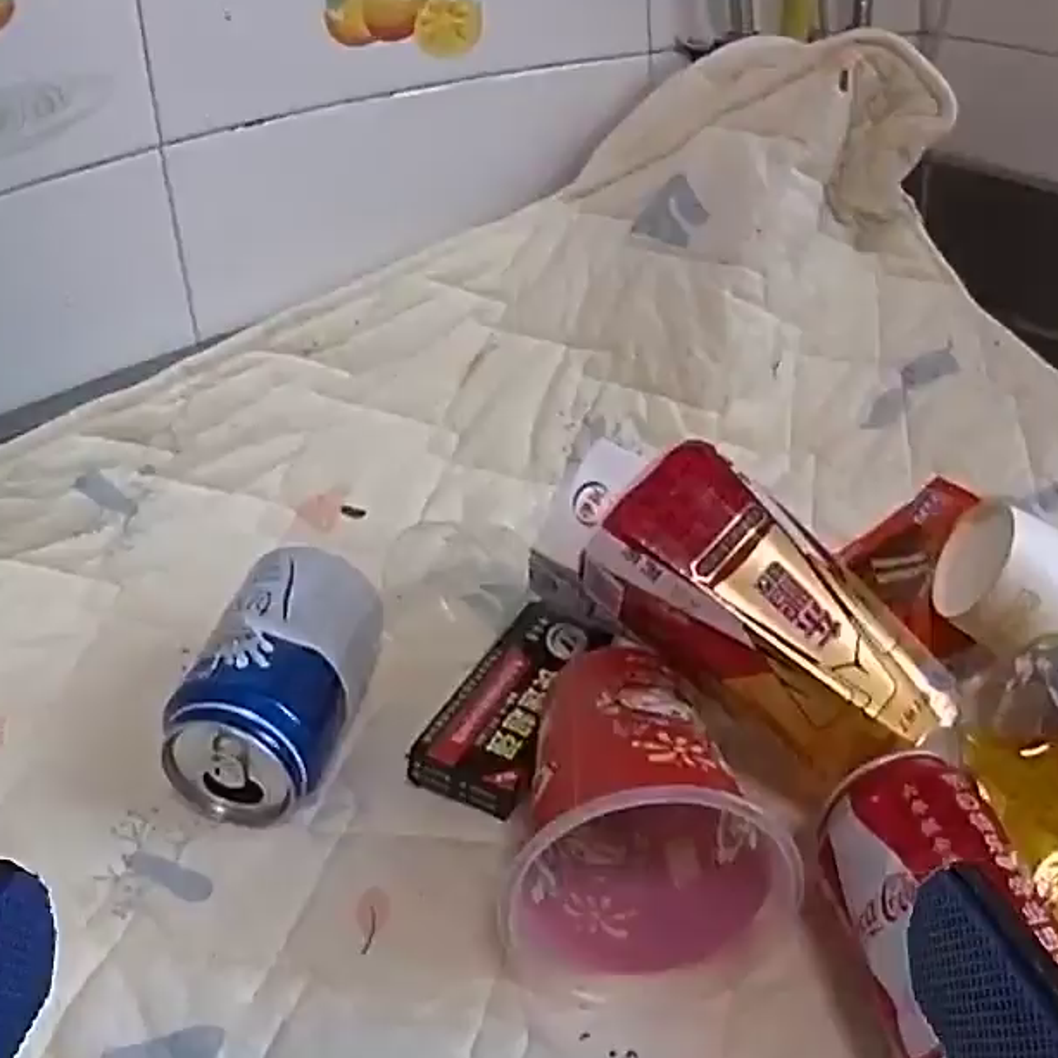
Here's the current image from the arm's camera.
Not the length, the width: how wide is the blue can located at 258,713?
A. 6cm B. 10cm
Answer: A. 6cm
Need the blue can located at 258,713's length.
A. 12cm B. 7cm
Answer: A. 12cm
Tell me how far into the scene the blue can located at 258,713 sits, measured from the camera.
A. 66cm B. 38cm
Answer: B. 38cm
